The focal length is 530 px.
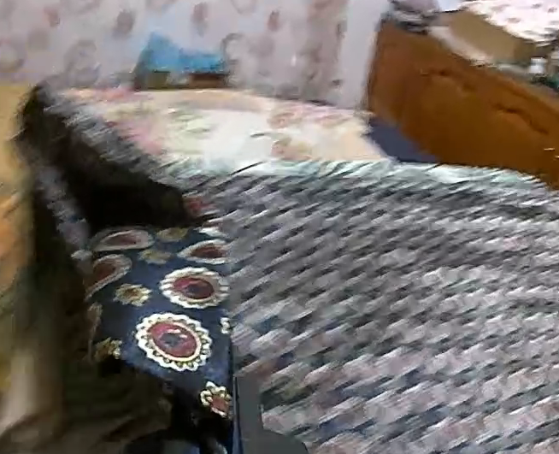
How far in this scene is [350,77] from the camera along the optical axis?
2353 mm

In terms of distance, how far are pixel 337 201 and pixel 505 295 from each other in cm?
14.6

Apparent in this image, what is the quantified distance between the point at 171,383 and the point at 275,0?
85.49 inches

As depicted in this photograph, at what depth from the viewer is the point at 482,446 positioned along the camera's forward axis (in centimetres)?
22.2

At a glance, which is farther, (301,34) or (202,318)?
(301,34)

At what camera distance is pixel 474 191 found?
0.500 meters

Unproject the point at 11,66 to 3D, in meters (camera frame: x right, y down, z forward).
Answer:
(-1.008, -0.639, 1.778)

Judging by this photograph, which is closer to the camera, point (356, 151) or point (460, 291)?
point (460, 291)

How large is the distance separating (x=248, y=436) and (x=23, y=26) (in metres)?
2.048

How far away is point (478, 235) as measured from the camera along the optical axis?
1.375 feet

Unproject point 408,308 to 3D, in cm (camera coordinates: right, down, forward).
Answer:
(7.7, 4.7, 30.7)

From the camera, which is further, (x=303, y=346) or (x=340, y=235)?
(x=340, y=235)

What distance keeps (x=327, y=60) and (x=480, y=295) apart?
207.1 centimetres

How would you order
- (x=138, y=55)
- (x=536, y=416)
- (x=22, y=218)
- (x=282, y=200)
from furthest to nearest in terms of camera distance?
(x=138, y=55)
(x=282, y=200)
(x=536, y=416)
(x=22, y=218)

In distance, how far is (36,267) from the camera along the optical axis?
0.222 meters

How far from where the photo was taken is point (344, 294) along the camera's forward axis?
306mm

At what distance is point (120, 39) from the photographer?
190.6cm

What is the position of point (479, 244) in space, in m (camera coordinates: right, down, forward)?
(0.163, 0.012, 0.406)

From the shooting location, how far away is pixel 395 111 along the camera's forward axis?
7.370 feet

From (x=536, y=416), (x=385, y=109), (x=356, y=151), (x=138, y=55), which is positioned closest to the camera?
(x=536, y=416)

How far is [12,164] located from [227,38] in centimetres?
194.6

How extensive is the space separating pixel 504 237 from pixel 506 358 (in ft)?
0.555

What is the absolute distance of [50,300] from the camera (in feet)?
0.728
